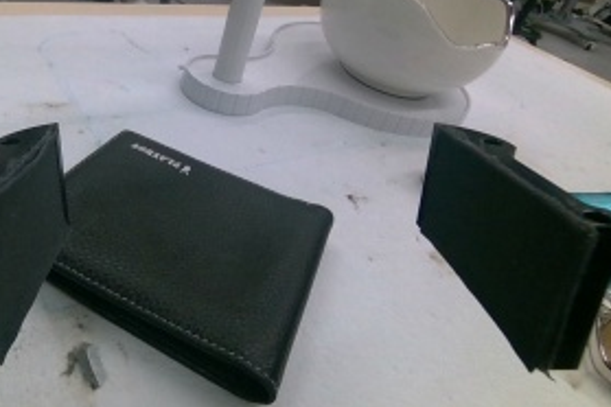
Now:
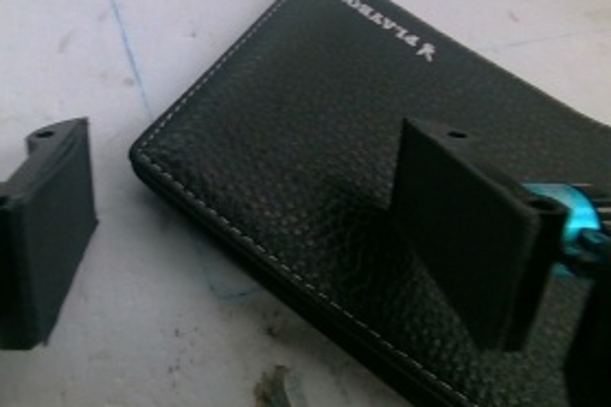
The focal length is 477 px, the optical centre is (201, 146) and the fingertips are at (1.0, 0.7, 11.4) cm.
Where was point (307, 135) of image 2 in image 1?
[113, 217]
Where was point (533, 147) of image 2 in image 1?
[245, 212]
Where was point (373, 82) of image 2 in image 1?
[152, 188]
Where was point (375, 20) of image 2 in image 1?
[155, 157]
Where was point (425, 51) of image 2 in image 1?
[185, 169]
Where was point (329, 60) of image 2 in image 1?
[123, 179]
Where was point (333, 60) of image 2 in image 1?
[125, 179]
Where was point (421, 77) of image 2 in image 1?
[181, 183]
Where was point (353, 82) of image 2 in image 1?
[140, 189]
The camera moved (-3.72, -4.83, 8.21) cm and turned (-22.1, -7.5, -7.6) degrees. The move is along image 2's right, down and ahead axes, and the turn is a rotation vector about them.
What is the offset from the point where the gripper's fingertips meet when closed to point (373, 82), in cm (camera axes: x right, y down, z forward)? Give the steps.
In image 1: (152, 188)
Lens distortion: small
Corrected for the turn = (152, 188) rotated by (22.1, 7.5, 7.6) degrees = (222, -3)
Disparity in x = 222 - 373 = -151 px
Pixels from centre = 222 - 201 = 21 px
Depth = (focal length · move right - pixels from centre · move ahead) / disparity = (477 · (-3.72) - 21 · 8.21) / (-151) = (-1774.44 - 172.41) / (-151) = -1946.85 / (-151) = 12.9 cm
Right of the camera = (x - centre x) · depth / focal length = (373 - 201) · 12.9 / 477 = 4.7 cm
Down from the camera = (y - centre y) · depth / focal length = (82 - 146) · 12.9 / 477 = -1.7 cm
From the fingertips = (right, down, depth) - fingertips = (4.7, -1.7, 12.9) - (1.0, 0.7, 11.4) = (3.7, -2.4, 1.5) cm
Would the fingertips close on that exact spot? no
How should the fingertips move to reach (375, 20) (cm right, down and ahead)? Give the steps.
In image 1: (155, 157)
Lens distortion: small
Corrected for the turn = (155, 157) rotated by (22.1, 7.5, 7.6) degrees = (229, -37)
Disparity in x = 229 - 375 = -146 px
Pixels from centre = 229 - 201 = 28 px
Depth = (focal length · move right - pixels from centre · move ahead) / disparity = (477 · (-3.72) - 28 · 8.21) / (-146) = (-1774.44 - 229.88) / (-146) = -2004.32 / (-146) = 13.7 cm
Right of the camera = (x - centre x) · depth / focal length = (375 - 201) · 13.7 / 477 = 5.0 cm
Down from the camera = (y - centre y) · depth / focal length = (20 - 146) · 13.7 / 477 = -3.6 cm
From the fingertips = (right, down, depth) - fingertips = (5.0, -3.6, 13.7) - (1.0, 0.7, 11.4) = (4.0, -4.3, 2.3) cm
Would the fingertips close on that exact spot? no
